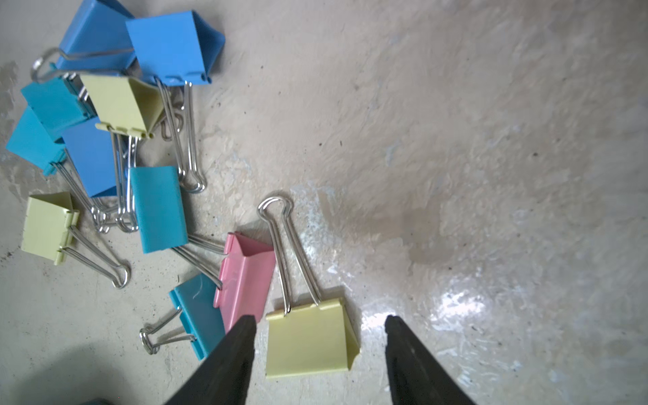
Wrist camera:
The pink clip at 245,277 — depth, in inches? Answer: Relative to the camera, the pink clip at 245,277 sits at a depth of 5.3 in.
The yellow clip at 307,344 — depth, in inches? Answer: Relative to the camera, the yellow clip at 307,344 sits at a depth of 5.2 in.
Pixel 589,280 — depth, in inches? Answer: Relative to the camera, pixel 589,280 sits at a depth of 4.1 in.
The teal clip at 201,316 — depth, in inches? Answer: Relative to the camera, the teal clip at 201,316 sits at a depth of 5.9 in.
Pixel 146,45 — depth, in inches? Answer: Relative to the camera, pixel 146,45 sits at a depth of 5.3 in.
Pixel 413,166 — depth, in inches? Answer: Relative to the camera, pixel 413,166 sits at a depth of 4.7 in.
